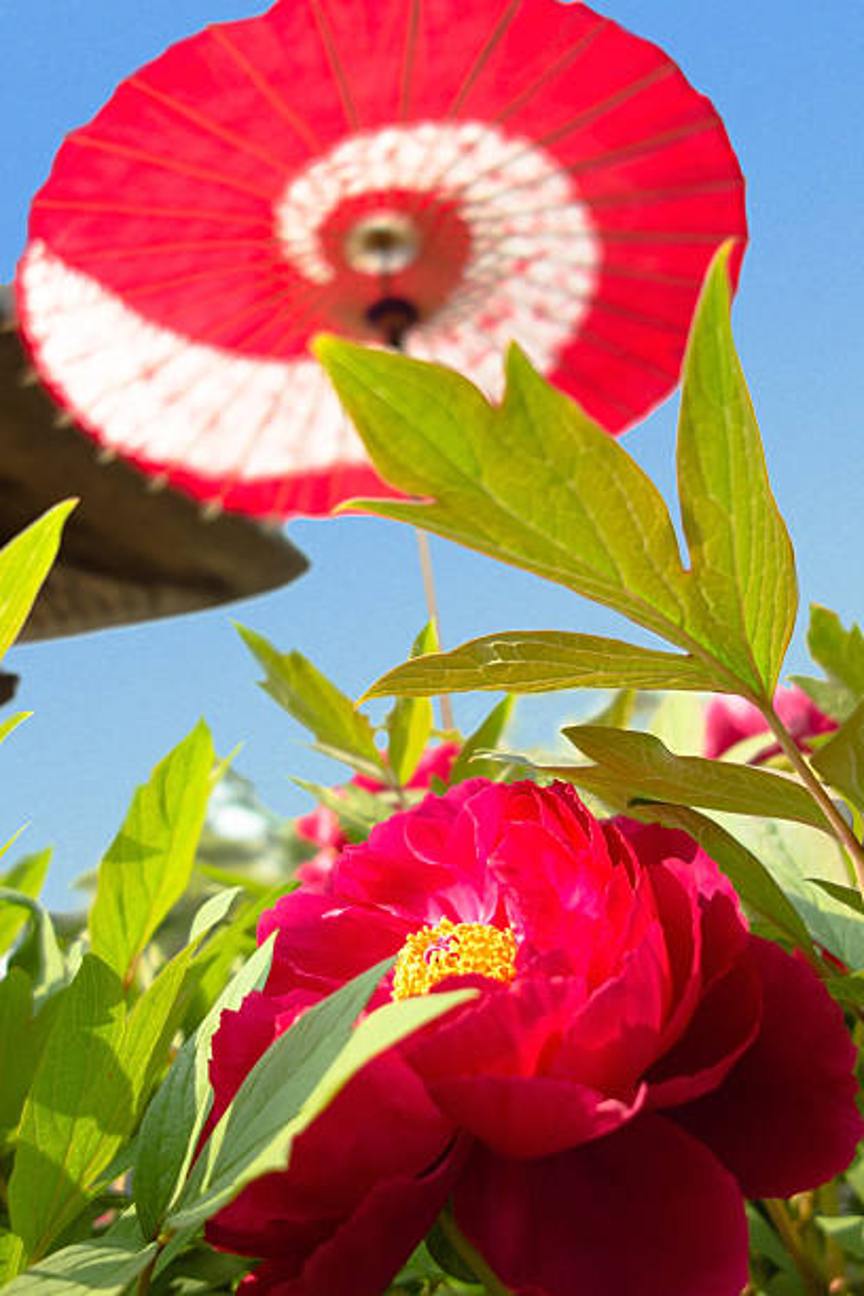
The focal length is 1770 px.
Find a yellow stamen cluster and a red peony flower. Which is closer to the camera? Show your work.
Yellow stamen cluster: pixel (454, 956), depth ≈ 44.7 cm
Red peony flower: pixel (331, 824), depth ≈ 114.9 cm
Compare the depths: 44.7 < 114.9
Closer: yellow stamen cluster
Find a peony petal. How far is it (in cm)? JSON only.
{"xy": [329, 1146], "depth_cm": 38.0}
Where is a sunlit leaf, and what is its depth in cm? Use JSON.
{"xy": [596, 492], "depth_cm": 40.9}
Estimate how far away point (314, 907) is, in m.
0.461
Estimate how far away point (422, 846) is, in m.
0.474
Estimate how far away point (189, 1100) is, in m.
0.416
